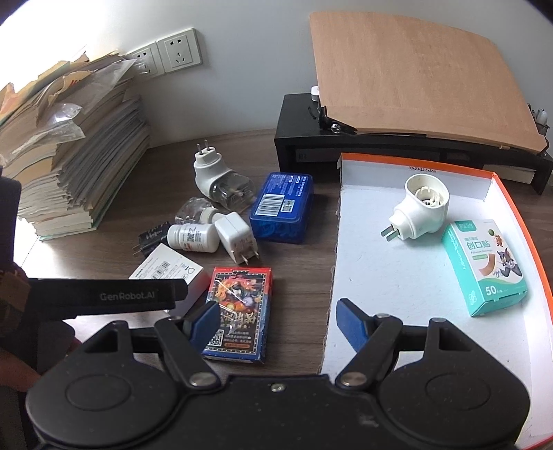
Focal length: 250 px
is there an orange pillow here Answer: no
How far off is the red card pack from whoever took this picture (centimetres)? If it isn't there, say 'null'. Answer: Looking through the camera, the red card pack is about 22.5 cm away.
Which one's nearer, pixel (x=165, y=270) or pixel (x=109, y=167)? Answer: Pixel (x=165, y=270) and pixel (x=109, y=167) differ in depth, and the closer of them is pixel (x=165, y=270).
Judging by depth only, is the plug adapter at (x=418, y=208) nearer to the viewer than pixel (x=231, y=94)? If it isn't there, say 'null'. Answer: yes
